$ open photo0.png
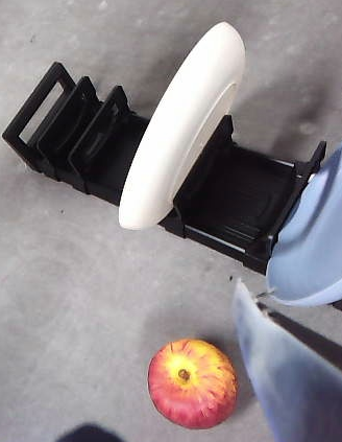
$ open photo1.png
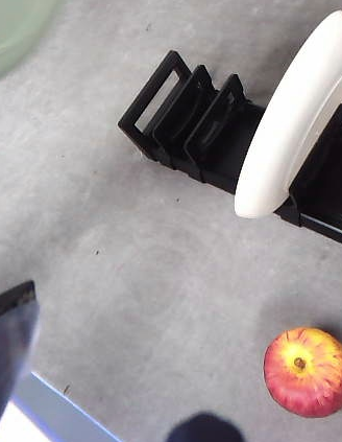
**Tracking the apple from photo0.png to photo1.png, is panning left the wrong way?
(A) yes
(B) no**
A

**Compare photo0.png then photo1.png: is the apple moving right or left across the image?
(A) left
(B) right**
B

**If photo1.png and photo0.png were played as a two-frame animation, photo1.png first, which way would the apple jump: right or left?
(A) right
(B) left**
B

